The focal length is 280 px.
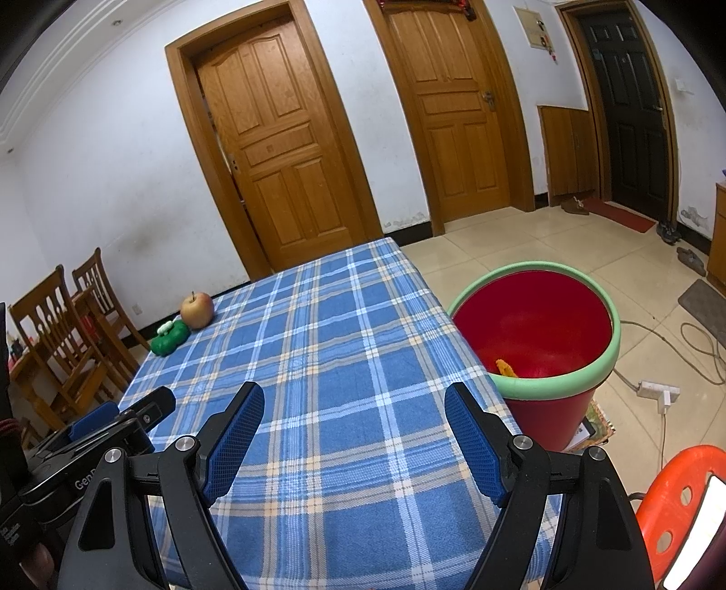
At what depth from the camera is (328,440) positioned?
0.217 m

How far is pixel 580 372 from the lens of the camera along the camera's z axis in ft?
0.633

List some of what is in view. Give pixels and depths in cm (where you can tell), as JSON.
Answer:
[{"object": "small orange scrap", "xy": [504, 368]}, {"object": "apple", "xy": [198, 310], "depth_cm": 45.8}, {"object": "orange plastic stool", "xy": [675, 508]}]

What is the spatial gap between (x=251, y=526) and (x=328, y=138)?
2.015 meters

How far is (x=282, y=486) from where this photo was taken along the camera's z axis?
18.7 centimetres

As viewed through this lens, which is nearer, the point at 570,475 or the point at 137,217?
the point at 570,475

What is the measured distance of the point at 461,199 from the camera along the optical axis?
6.600 ft

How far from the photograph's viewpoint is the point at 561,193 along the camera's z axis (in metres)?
1.811

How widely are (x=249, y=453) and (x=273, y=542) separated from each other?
9.3 centimetres

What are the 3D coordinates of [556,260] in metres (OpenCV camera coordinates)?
(1.110, -0.280, 1.257)

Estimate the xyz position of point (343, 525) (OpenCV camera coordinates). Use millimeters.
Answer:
(-9, 147, 151)

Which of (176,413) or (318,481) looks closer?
(318,481)

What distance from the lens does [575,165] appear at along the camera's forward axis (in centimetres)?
166.0

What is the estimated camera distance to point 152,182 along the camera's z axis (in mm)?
1394

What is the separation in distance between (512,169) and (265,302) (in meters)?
2.284

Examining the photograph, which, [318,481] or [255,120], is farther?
[255,120]

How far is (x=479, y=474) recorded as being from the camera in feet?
0.237

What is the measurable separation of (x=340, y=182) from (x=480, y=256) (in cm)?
107.3
